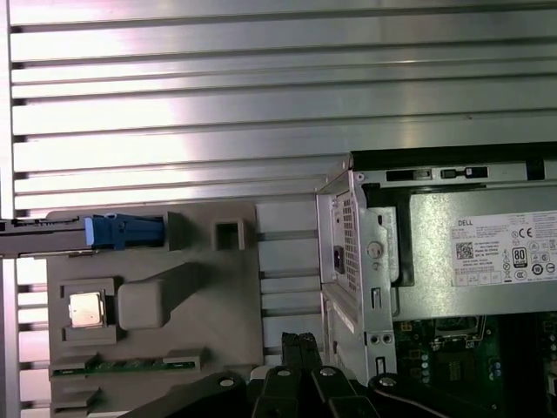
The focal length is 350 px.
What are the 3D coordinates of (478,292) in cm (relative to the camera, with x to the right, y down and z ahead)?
(12.1, 4.8, 20.7)

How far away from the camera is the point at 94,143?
0.37 metres

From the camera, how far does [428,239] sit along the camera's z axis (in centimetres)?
20.7

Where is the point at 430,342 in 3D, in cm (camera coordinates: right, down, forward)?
(15.2, 13.0, 34.2)

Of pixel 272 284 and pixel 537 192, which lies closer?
pixel 537 192

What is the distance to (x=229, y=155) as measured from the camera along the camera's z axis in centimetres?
36.7

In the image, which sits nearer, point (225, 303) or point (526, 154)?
point (526, 154)

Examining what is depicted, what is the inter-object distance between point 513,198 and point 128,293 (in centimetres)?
24.7

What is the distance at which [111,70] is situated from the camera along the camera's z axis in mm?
368

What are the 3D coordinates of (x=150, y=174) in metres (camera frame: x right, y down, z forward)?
(-0.137, -0.041, 0.365)

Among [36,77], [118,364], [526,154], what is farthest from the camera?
[36,77]

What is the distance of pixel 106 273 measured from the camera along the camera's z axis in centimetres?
35.4

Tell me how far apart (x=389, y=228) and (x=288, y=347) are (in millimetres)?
88

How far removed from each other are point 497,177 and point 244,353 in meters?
0.28

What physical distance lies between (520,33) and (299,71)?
249mm

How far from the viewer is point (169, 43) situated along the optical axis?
370mm

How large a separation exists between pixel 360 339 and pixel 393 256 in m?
0.05

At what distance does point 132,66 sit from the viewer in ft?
1.21

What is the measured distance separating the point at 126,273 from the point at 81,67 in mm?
227

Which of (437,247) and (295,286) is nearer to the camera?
(437,247)

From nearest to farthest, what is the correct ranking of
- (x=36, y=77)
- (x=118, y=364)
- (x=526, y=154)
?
1. (x=526, y=154)
2. (x=118, y=364)
3. (x=36, y=77)

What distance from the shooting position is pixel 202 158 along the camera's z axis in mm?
366

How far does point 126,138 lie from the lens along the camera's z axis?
0.37 m
